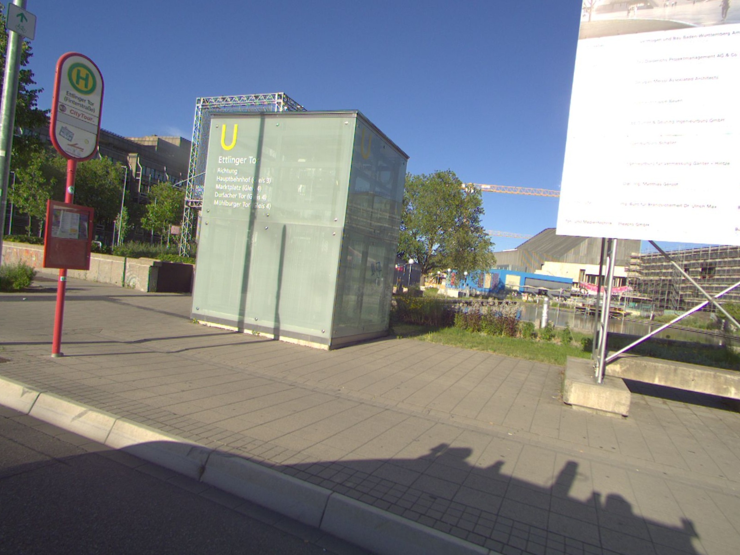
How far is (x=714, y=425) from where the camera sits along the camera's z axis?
6057 millimetres

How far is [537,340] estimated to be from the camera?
12.8m

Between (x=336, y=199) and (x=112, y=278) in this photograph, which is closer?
(x=336, y=199)

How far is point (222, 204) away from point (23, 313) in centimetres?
403

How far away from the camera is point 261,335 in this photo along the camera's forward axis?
8.85 metres

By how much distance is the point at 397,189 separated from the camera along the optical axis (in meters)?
10.4

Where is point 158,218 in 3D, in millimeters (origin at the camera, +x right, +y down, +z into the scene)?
(-20897, -5566, 45598)

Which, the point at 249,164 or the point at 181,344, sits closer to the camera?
the point at 181,344

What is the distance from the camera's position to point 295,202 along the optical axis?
8.63 metres

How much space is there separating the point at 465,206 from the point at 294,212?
73.2m

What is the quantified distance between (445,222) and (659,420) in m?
72.3

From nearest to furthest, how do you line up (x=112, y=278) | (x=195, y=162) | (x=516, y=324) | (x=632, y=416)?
(x=632, y=416), (x=516, y=324), (x=112, y=278), (x=195, y=162)

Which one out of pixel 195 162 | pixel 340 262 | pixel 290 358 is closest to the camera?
pixel 290 358

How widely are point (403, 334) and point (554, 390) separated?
469 centimetres

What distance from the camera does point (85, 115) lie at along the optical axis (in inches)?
218

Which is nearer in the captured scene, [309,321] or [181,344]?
[181,344]

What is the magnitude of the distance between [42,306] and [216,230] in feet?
12.8

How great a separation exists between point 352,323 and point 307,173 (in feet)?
9.46

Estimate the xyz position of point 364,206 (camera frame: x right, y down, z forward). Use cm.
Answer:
(-11, -132, 889)

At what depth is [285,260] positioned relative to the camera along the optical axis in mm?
8698

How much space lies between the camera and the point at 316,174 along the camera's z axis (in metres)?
8.53

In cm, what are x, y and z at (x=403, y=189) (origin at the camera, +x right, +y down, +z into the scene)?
(80, -199, 1075)

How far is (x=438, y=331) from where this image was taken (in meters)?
12.6
